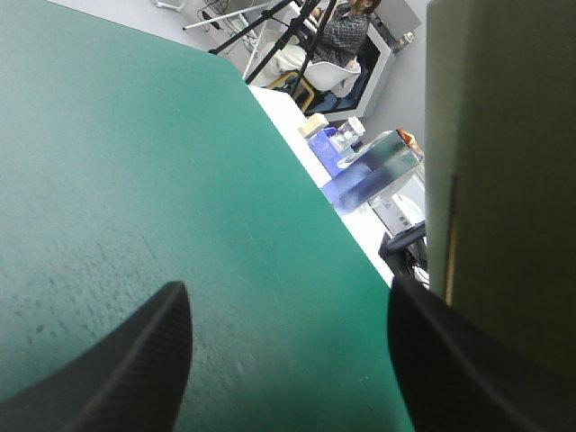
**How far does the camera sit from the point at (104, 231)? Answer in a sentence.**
In camera coordinates, the point at (104, 231) has a depth of 35.8cm.

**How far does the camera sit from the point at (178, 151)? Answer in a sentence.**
In camera coordinates, the point at (178, 151) has a depth of 52.1cm.

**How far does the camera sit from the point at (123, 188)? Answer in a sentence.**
In camera coordinates, the point at (123, 188) has a depth of 40.7cm.

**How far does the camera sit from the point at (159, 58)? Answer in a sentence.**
In camera coordinates, the point at (159, 58) has a depth of 63.5cm.

